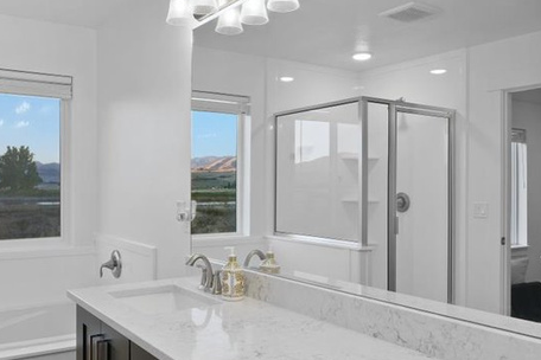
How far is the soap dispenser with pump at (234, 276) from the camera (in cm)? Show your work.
Edge pixels: (232, 246), (232, 299)
True size: about 20.6 cm
Size in pixels = 299 - 246 = 53 px
Focal length: about 550 px
Distance from the camera = focal length * true size / size in pixels = 550 * 20.6 / 53 = 213.8 cm
